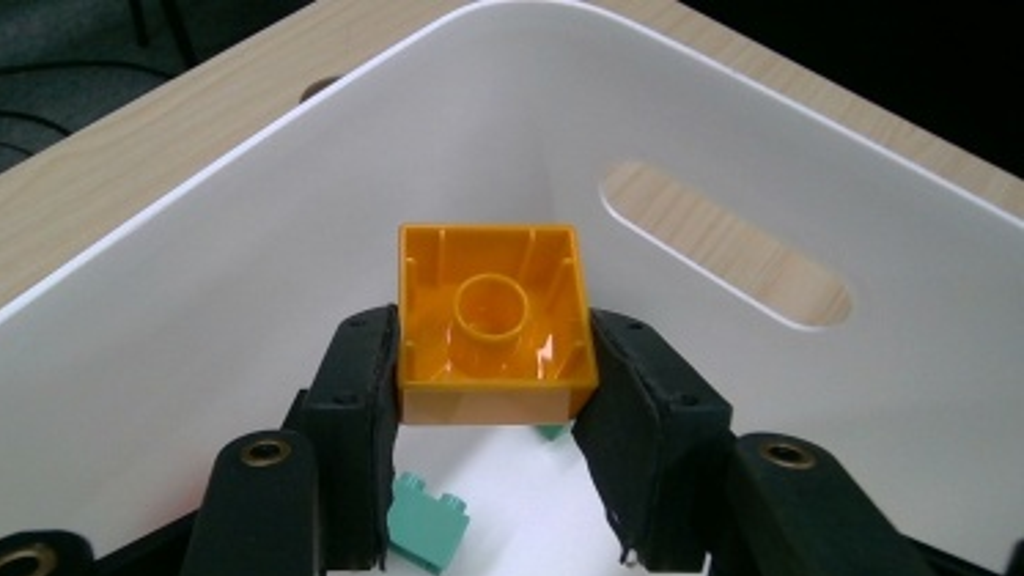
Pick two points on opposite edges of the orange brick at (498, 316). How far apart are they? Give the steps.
Actual size ≈ 3.3 cm
Edges: (498, 226), (498, 423)
Size in the image = 423 - 226 = 197 px
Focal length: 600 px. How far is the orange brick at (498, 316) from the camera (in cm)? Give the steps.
Distance = focal length × actual size / size in the image = 600 × 3.3 / 197 = 10.1 cm
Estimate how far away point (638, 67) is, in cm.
16.2
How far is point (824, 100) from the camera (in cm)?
38.5
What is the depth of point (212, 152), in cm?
32.2
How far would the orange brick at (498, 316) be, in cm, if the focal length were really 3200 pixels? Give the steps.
Distance = focal length × actual size / size in the image = 3200 × 3.3 / 197 = 53.6 cm
